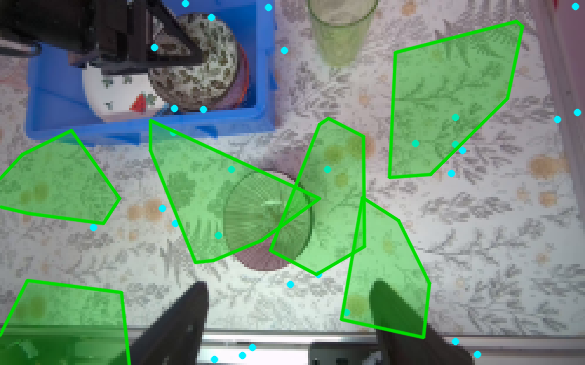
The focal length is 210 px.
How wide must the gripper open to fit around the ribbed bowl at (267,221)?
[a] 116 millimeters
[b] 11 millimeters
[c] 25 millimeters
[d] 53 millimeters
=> a
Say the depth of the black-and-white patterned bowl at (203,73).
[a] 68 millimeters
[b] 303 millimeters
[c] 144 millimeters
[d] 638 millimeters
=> b
